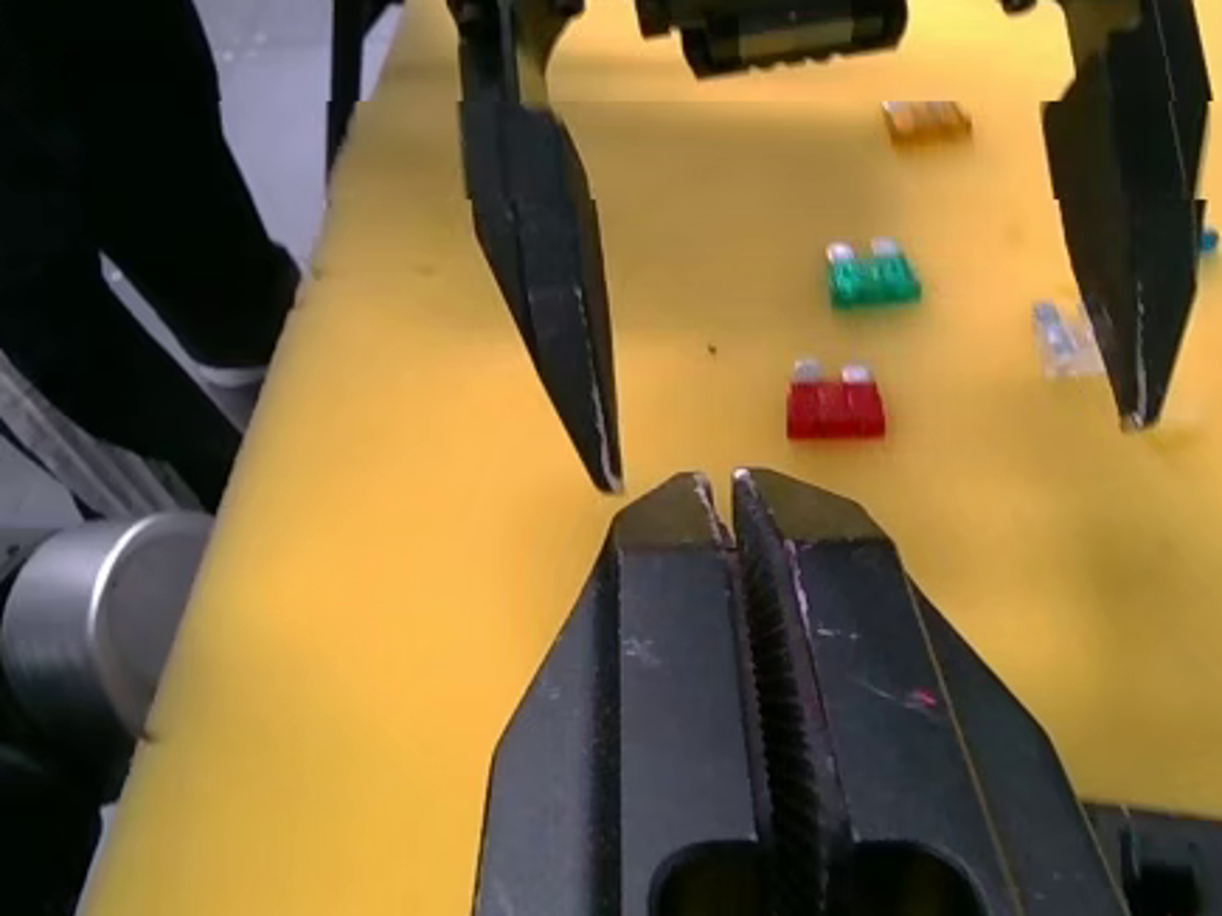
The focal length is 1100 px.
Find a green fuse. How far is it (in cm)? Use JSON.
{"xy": [872, 273], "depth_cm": 22.5}
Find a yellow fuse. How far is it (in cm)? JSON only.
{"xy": [928, 122], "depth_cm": 25.5}
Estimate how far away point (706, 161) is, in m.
0.259
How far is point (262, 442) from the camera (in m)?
0.219
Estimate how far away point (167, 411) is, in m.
0.880
